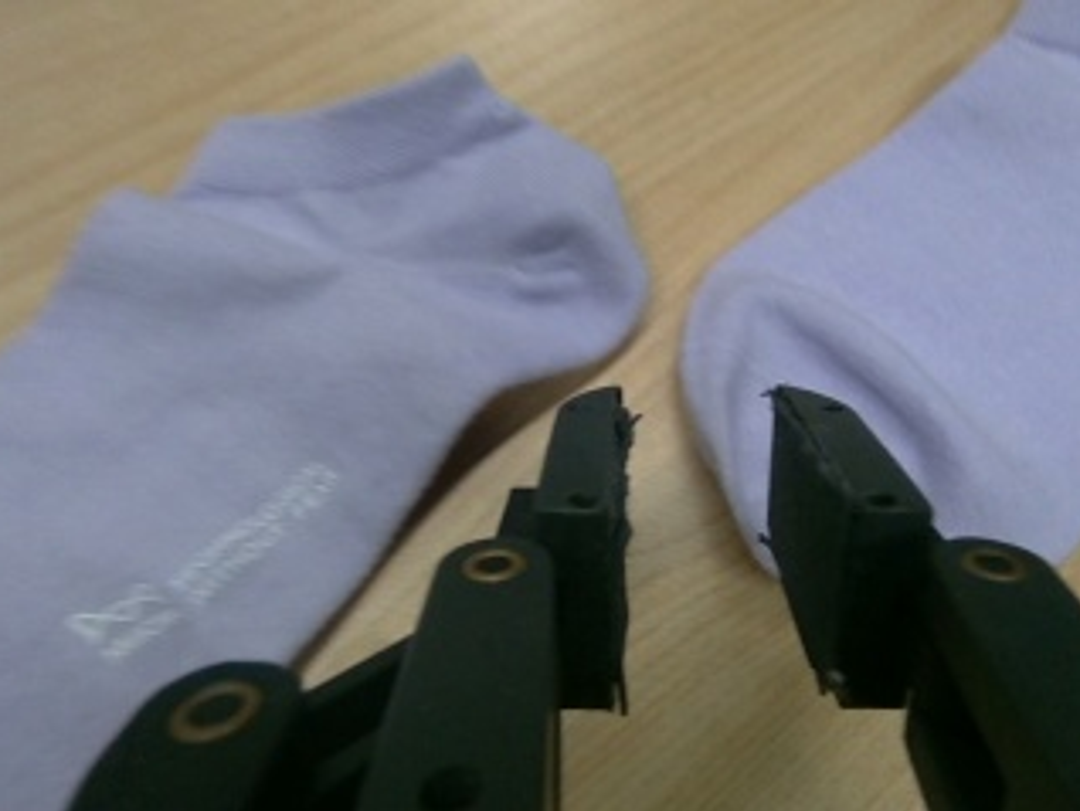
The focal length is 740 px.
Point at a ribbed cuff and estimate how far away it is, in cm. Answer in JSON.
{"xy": [337, 144], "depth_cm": 14.6}
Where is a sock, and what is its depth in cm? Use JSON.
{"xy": [164, 480], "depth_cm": 12.7}
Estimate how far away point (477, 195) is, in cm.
14.7
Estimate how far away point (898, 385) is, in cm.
13.8
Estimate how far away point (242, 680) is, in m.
0.062
